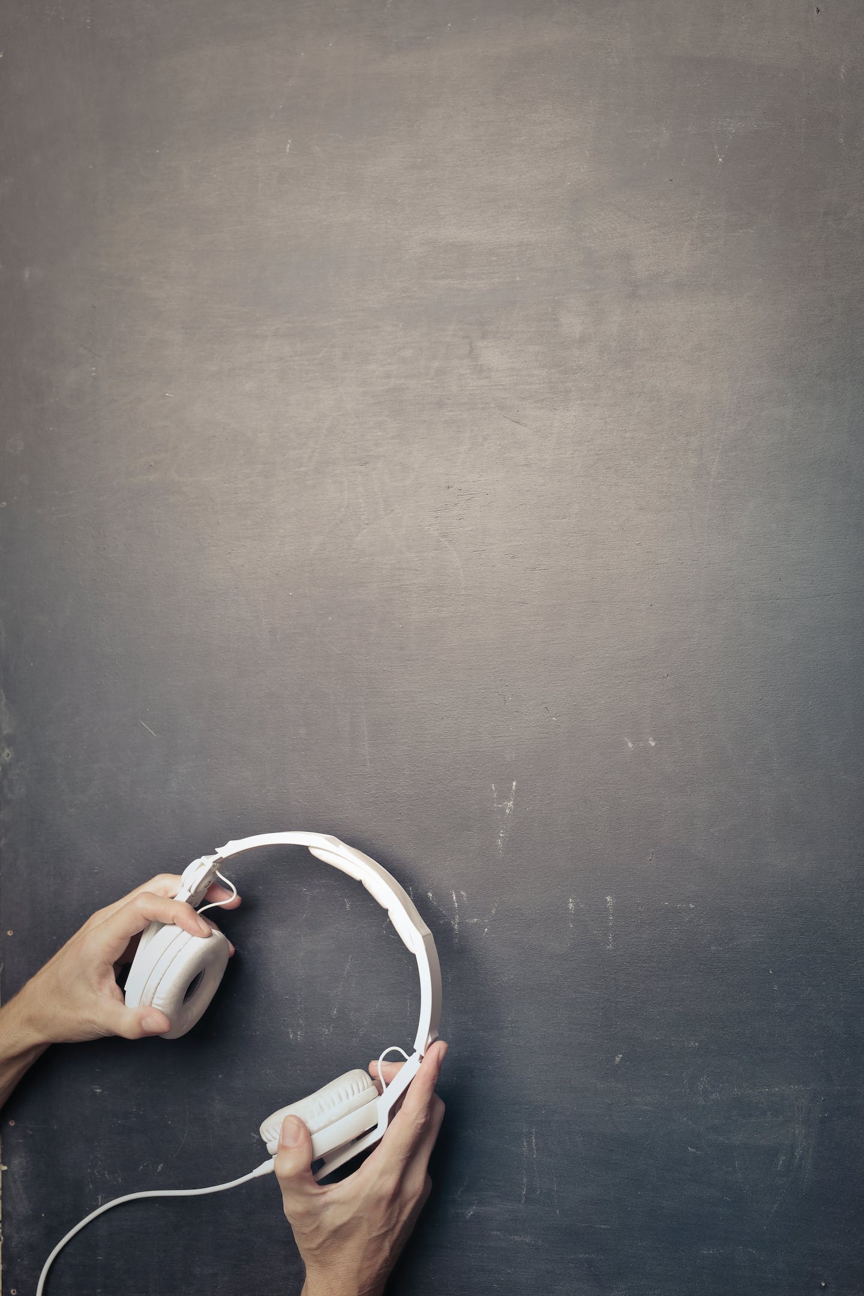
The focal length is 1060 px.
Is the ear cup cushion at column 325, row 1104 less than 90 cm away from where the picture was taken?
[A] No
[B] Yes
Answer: B
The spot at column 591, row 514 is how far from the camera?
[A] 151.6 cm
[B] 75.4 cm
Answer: B
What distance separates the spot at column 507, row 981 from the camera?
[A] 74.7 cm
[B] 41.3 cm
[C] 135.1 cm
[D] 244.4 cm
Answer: A
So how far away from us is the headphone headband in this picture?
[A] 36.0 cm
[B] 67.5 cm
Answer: B
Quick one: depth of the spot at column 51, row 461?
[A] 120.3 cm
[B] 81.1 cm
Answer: B
